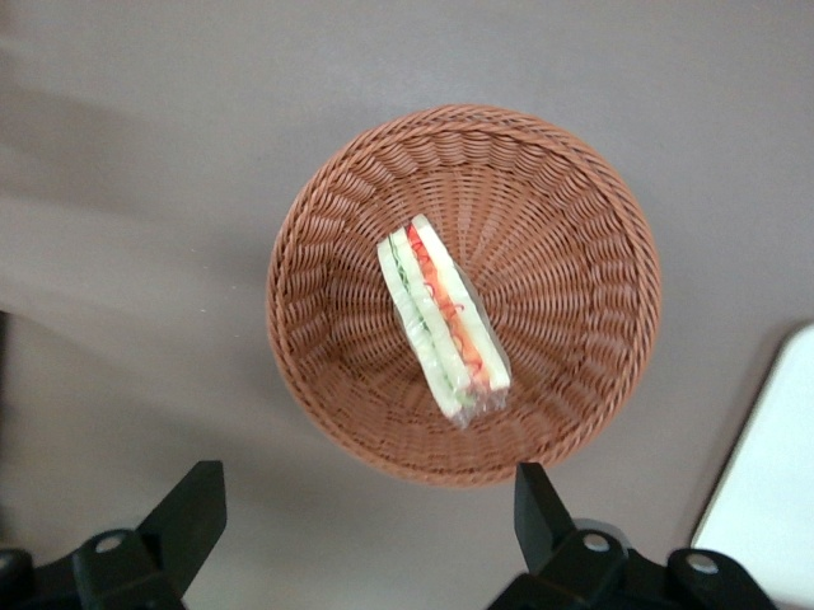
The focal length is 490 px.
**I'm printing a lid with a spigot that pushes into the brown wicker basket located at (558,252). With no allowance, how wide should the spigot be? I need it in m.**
0.27

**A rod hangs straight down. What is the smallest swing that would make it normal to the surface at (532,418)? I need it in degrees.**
57

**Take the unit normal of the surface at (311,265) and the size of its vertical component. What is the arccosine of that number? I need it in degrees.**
64

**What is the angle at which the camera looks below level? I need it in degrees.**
77

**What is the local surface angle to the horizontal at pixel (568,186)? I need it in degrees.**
63

